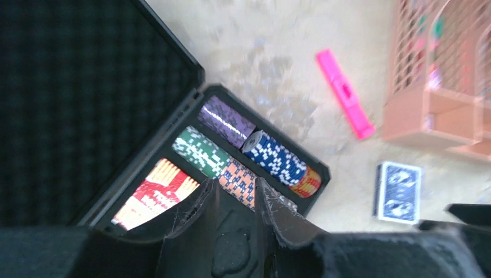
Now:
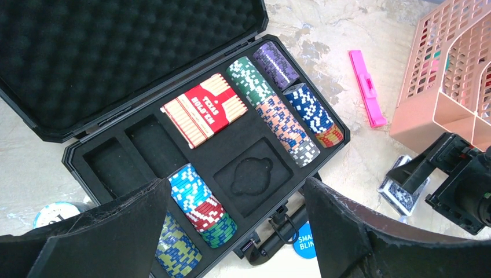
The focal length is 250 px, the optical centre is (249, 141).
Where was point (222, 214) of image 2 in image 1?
out of view
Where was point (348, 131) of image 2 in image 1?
[326, 169]
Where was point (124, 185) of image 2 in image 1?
out of view
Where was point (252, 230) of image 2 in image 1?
out of view
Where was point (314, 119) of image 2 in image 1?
[282, 173]
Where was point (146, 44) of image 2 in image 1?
[77, 157]
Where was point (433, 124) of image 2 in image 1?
[425, 132]
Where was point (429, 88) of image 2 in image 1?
[416, 83]
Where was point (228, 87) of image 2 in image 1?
[177, 171]
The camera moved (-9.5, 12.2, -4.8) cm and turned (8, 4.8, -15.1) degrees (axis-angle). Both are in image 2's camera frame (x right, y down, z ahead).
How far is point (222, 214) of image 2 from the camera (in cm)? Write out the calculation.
Match in image 1: out of view, so can't triangulate
Depth by eye ≈ 29.0 cm
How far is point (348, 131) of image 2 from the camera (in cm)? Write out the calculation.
Match in image 1: (326, 169)
Lens distortion: small
With the camera's turn undone = (326, 169) rotated by (-8, -4.8, 15.1) degrees = (291, 221)
Disparity in y = 221 - 131 = 90 px
Pixels from centre = 221 - 141 = 80 px
Depth = (focal length × move down - pixels from centre × move ahead) / disparity = (250 × 12.2 - 80 × (-4.8)) / 90 = (3050 - (-384)) / 90 = 3434 / 90 = 38.2 cm
